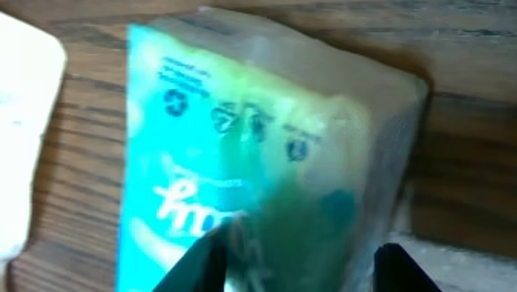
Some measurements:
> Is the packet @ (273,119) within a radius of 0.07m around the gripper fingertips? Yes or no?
yes
